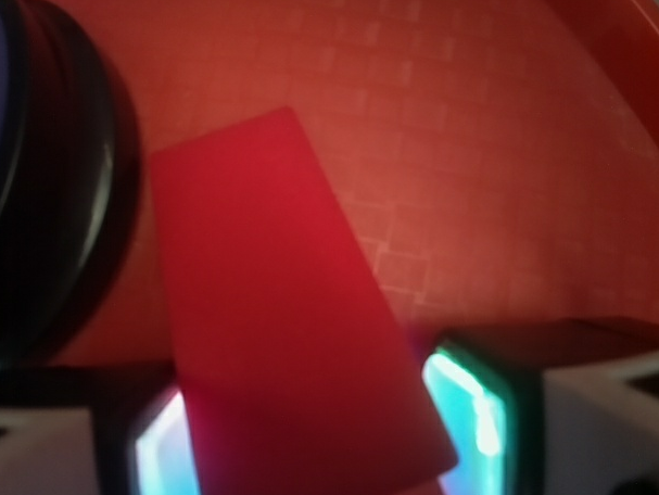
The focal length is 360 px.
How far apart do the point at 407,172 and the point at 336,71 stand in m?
0.025

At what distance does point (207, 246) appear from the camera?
5.7 cm

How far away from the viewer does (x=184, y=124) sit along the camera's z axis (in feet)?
0.221

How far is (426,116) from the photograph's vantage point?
72 millimetres

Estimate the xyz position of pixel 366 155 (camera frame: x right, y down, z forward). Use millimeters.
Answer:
(7, -18, 69)

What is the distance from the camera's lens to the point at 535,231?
0.070m

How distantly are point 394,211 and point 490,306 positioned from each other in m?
0.025

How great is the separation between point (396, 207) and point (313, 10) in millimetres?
46

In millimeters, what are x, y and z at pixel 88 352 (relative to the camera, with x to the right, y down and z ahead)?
(-43, 19, 60)

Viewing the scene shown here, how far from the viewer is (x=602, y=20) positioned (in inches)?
2.96

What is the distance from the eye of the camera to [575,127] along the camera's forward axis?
74 mm

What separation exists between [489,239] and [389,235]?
0.019 meters

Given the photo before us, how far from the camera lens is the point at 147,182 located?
2.60 inches

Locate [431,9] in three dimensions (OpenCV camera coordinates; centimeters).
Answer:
(2.2, -5.2, 7.6)

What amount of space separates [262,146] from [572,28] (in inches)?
3.04

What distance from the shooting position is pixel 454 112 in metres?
0.072

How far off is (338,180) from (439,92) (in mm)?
28

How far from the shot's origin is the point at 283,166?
0.062 metres
